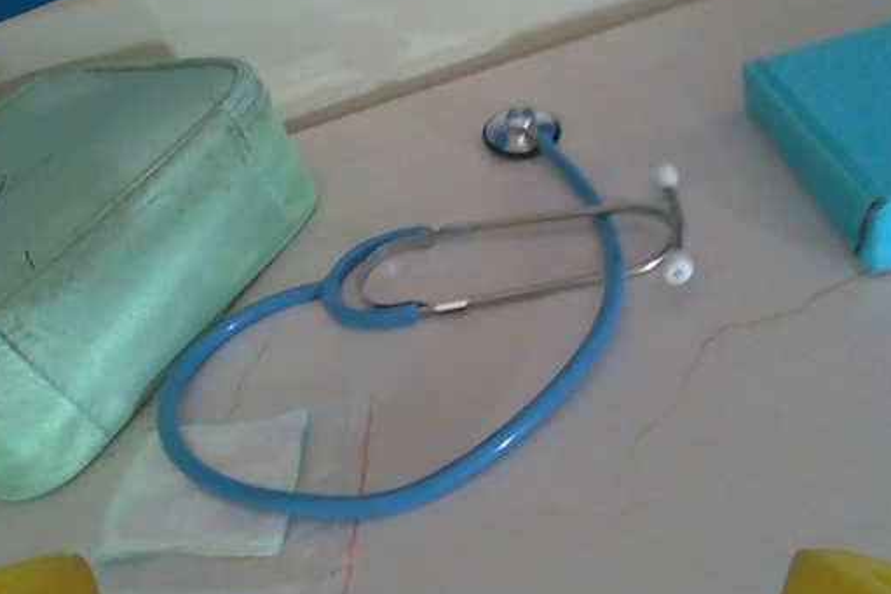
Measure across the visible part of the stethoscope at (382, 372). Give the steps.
True span ≈ 22.1 cm
Endpoints: (219, 495), (607, 204)
Span in the image = √((607 − 219)² + (495 − 204)²) = 485 px
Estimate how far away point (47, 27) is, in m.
0.486
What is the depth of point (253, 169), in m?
0.376
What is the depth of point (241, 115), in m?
0.364
